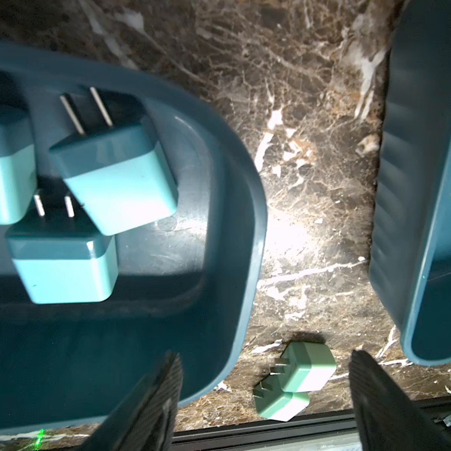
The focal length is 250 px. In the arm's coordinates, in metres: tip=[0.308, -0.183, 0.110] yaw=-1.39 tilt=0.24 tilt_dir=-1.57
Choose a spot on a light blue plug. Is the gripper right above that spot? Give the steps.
Light blue plug: at (113, 168)
Going straight down, the gripper lands at: (249, 308)
Offset right in the picture ≈ -0.052 m
Offset up in the picture ≈ 0.056 m
Picture right, in the arm's axes = (cos(yaw), sin(yaw)) = (cos(-1.39), sin(-1.39)) = (0.180, -0.984)
Picture up, in the arm's axes = (-sin(yaw), cos(yaw)) = (0.984, 0.180)
Move = offset right × picture right + offset up × picture up = -0.052 × (0.180, -0.984) + 0.056 × (0.984, 0.180) = (0.046, 0.061) m
New position = tip + move = (0.308, -0.183) + (0.046, 0.061) = (0.354, -0.122) m
Length of the move = √(0.046² + 0.061²) = 0.076 m
Lined up (within 0.02 m)? 0.076 ≥ 0.02, so no
